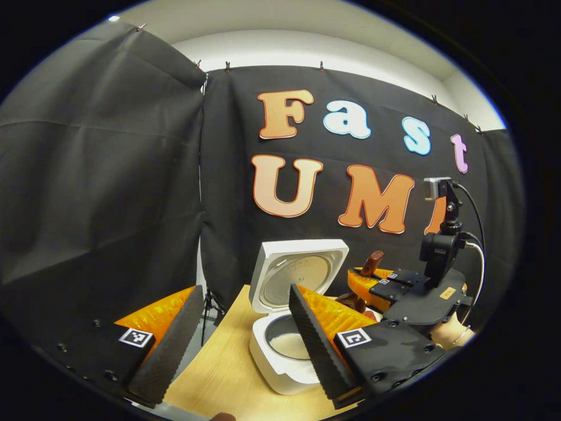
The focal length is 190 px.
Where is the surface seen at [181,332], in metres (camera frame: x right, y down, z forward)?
(-0.056, 0.086, 0.079)

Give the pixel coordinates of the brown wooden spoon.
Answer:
[372, 263]

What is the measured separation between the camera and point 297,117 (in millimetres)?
801

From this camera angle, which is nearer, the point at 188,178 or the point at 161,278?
the point at 161,278

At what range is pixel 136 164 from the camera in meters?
0.473

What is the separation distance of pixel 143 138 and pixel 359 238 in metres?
1.027

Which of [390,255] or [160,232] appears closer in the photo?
[160,232]

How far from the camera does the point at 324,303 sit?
112 mm

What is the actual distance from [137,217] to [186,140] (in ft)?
1.585

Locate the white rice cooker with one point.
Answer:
(280, 365)

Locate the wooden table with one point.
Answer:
[222,380]

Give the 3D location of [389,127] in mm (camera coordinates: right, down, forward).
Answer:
(584, -469, 752)

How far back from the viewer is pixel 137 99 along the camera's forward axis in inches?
15.64

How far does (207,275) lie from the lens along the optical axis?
97.8cm

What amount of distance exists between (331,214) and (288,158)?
351 mm

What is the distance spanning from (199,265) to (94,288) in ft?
2.269

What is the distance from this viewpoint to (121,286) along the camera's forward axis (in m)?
0.414

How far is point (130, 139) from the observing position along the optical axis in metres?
0.423

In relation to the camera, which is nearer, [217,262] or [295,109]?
[295,109]

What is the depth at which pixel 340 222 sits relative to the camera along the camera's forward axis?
84.1 cm
